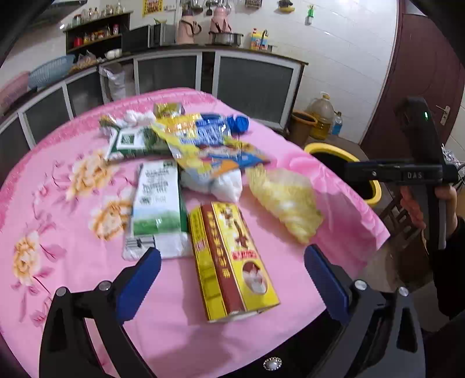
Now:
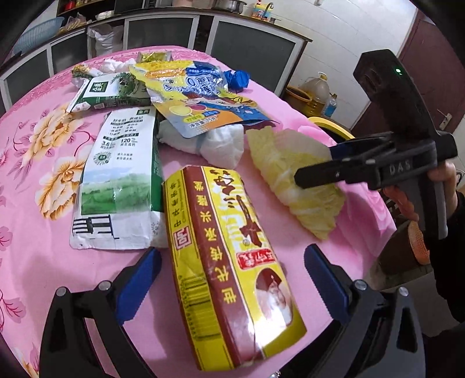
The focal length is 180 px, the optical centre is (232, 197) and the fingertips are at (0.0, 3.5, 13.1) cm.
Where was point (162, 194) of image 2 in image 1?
[187, 222]
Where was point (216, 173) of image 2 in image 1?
[221, 207]
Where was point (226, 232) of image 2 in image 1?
[226, 241]
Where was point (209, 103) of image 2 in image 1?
[215, 153]
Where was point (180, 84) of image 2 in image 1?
[193, 136]
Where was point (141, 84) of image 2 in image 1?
[162, 139]
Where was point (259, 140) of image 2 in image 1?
[255, 178]
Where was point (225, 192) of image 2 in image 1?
[227, 218]
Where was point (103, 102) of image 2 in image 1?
[134, 153]
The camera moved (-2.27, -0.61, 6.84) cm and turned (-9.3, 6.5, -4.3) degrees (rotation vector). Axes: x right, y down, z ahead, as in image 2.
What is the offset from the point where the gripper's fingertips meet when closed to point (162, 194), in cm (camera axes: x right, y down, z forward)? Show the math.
In image 1: (187, 222)
Lens distortion: small
With the camera's turn undone = (187, 222) rotated by (9.3, -6.5, 4.3) degrees = (164, 189)
Disparity in y = 189 - 194 = -5 px, too small to triangulate
Depth: about 11.5 cm
Right of the camera: about -4.7 cm
Down from the camera: about -0.2 cm
From the fingertips = (right, down, depth) - fingertips = (-4.7, -0.2, 11.5) - (0.0, 3.5, 13.1) = (-4.7, -3.7, -1.6) cm
Would the fingertips close on that exact spot? no
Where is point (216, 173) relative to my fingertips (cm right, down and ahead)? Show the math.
In image 1: (221, 207)
Lens distortion: small
With the camera's turn undone = (221, 207) rotated by (9.3, -6.5, 4.3) degrees = (201, 176)
Disparity in x = 201 - 216 = -15 px
Pixels from centre = 201 - 232 = -31 px
Depth = (focal length * move right - pixels from centre * move ahead) / disparity = (180 * (-2.27) - (-31) * 6.84) / (-15) = (-408.6 - (-212.04)) / (-15) = -196.56 / (-15) = 13.1 cm
Right of the camera = (x - centre x) * depth / focal length = (216 - 232) * 13.1 / 180 = -1.2 cm
Down from the camera = (y - centre y) * depth / focal length = (173 - 197) * 13.1 / 180 = -1.7 cm
From the fingertips = (right, down, depth) - fingertips = (-1.2, -1.7, 13.1) - (0.0, 3.5, 13.1) = (-1.2, -5.2, 0.0) cm
Would the fingertips close on that exact spot? no
